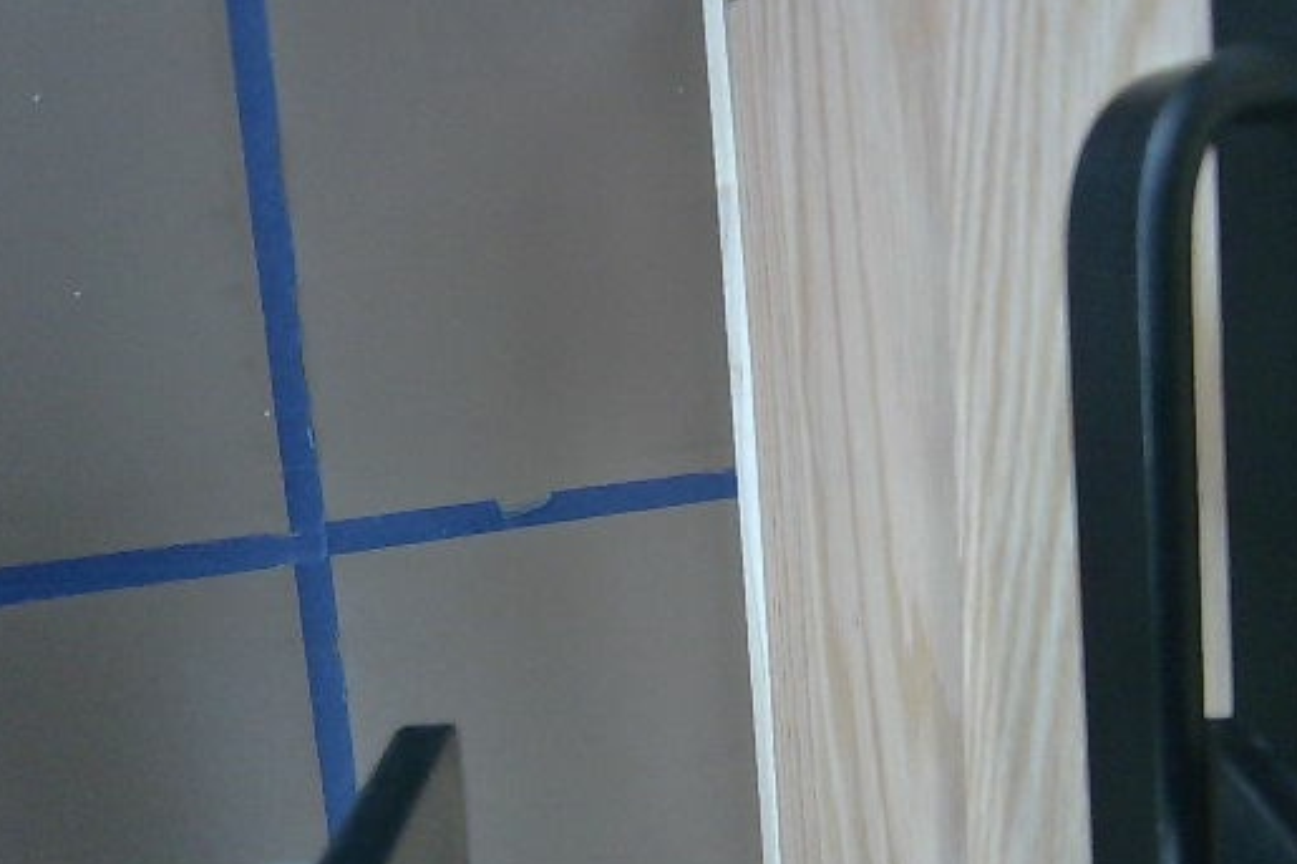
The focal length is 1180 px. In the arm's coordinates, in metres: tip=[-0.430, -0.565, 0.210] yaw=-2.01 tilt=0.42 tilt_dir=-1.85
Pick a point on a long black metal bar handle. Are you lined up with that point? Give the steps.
Long black metal bar handle: at (1129, 238)
Where the gripper would land: (500, 520)
Error right in the image ≈ 0.021 m
Error up in the image ≈ 0.067 m
Image right, in the arm's axes = (cos(yaw), sin(yaw)) = (cos(-2.01), sin(-2.01)) = (-0.425, -0.905)
Image up, in the arm's axes = (-sin(yaw), cos(yaw)) = (0.905, -0.425)
Move = error right × image right + error up × image up = 0.021 × (-0.425, -0.905) + 0.067 × (0.905, -0.425) = (0.052, -0.047) m
Goal = tip + move = (-0.430, -0.565) + (0.052, -0.047) = (-0.378, -0.612) m
Length of the move = √(0.052² + (-0.047)²) = 0.070 m
Lined up (within 0.02 m)? 0.070 ≥ 0.02, so no
